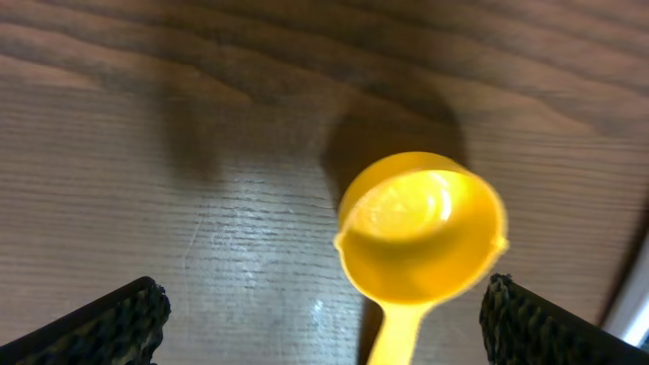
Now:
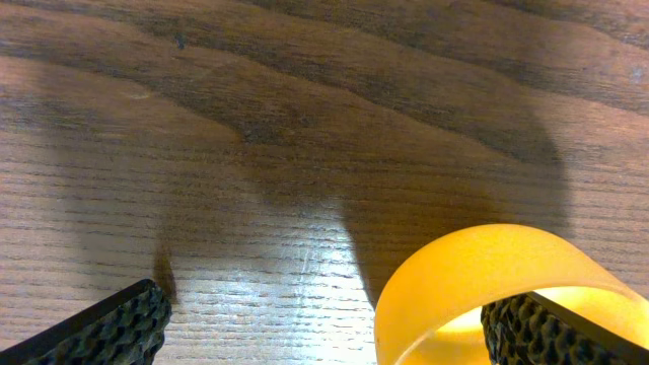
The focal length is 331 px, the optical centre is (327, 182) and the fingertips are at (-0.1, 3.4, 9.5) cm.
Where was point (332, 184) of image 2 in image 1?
[310, 133]
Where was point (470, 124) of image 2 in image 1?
[396, 94]
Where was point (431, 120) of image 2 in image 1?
[372, 92]
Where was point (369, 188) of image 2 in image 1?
[334, 136]
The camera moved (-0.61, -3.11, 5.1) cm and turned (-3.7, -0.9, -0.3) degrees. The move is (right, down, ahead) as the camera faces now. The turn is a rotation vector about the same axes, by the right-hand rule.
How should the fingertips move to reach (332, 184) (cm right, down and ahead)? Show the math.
Match in image 1: (310, 133)
Lens distortion: small
Corrected for the turn = (310, 133) rotated by (3.7, 0.9, 0.3) degrees = (315, 111)
Parallax in y = 111 − 184 = -73 px
Pixels from centre = 111 − 182 = -71 px
Depth = (focal length × move down − pixels from centre × move ahead) / parallax = (331 × (-3.11) − (-71) × 5.1) / (-73) = (-1029.41 − (-362.1)) / (-73) = -667.31 / (-73) = 9.1 cm
Right of the camera = (x − centre x) × depth / focal length = (332 − 327) × 9.1 / 331 = 0.1 cm
Down from the camera = (y − centre y) × depth / focal length = (184 − 182) × 9.1 / 331 = 0.1 cm
Offset = (right, down, depth) − fingertips = (0.1, 0.1, 9.1) − (-0.1, 3.4, 9.5) = (0.2, -3.3, -0.4) cm
Is that point where the fingertips would close? no
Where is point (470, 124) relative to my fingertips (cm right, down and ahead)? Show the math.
Match in image 1: (396, 94)
Lens distortion: small
Corrected for the turn = (396, 94) rotated by (3.7, 0.9, 0.3) degrees = (403, 71)
Parallax in x = 403 − 470 = -67 px
Pixels from centre = 403 − 327 = 76 px
Depth = (focal length × move right − pixels from centre × move ahead) / parallax = (331 × (-0.61) − 76 × 5.1) / (-67) = (-201.91 − 387.6) / (-67) = -589.51 / (-67) = 8.8 cm
Right of the camera = (x − centre x) × depth / focal length = (470 − 327) × 8.8 / 331 = 3.8 cm
Down from the camera = (y − centre y) × depth / focal length = (124 − 182) × 8.8 / 331 = -1.5 cm
Offset = (right, down, depth) − fingertips = (3.8, -1.5, 8.8) − (-0.1, 3.4, 9.5) = (3.9, -4.9, -0.7) cm
Is that point where the fingertips would close? no
